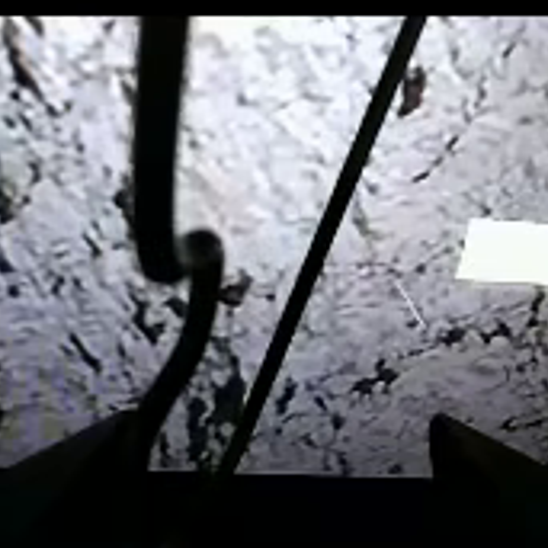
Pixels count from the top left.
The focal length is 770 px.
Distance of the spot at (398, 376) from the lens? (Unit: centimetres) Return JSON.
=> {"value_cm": 21.6}
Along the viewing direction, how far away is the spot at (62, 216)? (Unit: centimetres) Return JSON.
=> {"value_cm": 18.4}
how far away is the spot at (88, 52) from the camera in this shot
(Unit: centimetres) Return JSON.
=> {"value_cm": 16.8}
